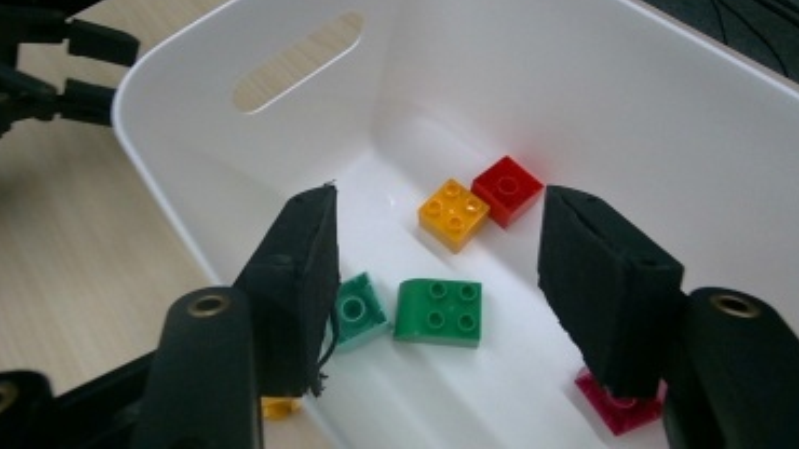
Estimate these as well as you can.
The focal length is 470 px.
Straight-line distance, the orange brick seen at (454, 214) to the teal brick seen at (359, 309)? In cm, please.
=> 7.8 centimetres
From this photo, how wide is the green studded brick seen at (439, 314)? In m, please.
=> 0.046 metres
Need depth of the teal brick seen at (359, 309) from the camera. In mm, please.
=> 257 millimetres
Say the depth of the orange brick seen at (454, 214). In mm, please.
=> 281 millimetres
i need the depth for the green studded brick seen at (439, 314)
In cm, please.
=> 25.2 centimetres
